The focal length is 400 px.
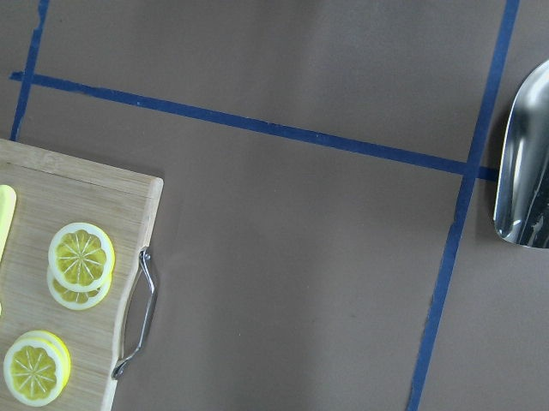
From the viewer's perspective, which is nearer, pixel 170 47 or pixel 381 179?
pixel 381 179

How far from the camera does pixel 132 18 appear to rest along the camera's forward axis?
0.35 meters

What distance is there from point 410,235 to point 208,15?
0.835 feet

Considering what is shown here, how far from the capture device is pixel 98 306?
33.9 cm

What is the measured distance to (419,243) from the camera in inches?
12.71

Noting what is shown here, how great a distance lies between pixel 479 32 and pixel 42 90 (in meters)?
0.38

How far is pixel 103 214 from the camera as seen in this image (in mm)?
339

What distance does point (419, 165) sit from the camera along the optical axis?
1.058 feet

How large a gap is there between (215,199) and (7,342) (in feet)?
0.74

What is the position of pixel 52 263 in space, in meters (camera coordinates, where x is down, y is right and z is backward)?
(0.050, -0.189, -0.336)

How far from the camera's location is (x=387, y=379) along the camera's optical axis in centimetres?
32.7

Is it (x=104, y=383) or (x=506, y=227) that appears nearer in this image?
(x=506, y=227)

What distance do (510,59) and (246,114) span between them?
0.709 ft

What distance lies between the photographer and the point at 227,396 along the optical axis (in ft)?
1.13

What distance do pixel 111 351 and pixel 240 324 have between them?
113 millimetres

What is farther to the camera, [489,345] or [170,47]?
[170,47]

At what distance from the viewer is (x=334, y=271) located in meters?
0.33

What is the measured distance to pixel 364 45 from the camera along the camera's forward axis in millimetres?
327

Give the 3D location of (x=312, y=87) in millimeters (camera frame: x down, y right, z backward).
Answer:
(-98, 31, -333)

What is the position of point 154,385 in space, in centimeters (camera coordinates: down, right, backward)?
(16.1, -10.7, -35.2)
